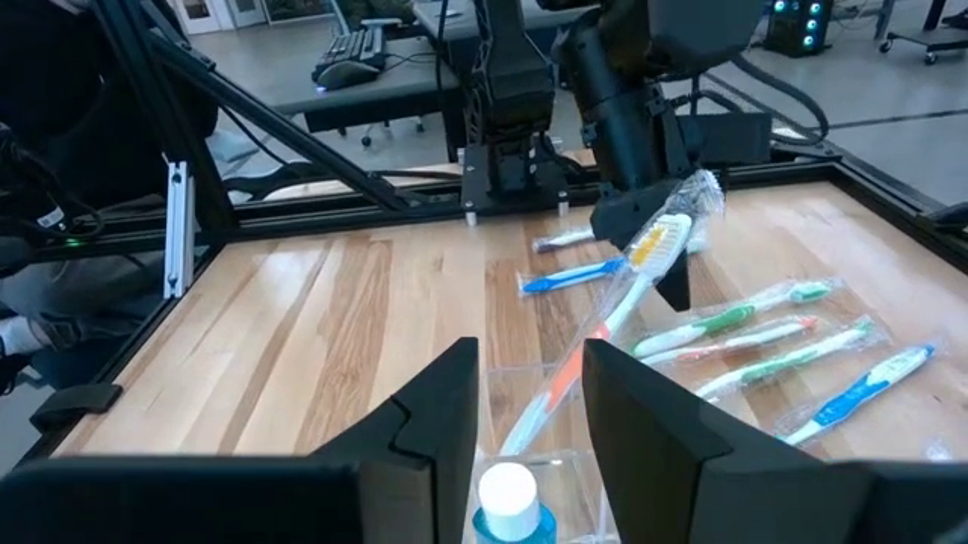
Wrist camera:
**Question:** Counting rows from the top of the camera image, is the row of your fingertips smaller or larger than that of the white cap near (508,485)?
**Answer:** smaller

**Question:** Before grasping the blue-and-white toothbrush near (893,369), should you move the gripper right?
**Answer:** yes

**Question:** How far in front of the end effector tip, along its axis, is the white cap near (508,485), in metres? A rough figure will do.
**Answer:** 0.05 metres

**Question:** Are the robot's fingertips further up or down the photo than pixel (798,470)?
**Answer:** up

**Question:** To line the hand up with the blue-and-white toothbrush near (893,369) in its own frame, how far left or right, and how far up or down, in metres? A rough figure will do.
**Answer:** 0.26 metres right, then 0.12 metres down

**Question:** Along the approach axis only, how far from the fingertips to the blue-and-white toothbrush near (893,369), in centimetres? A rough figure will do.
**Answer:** 18 centimetres

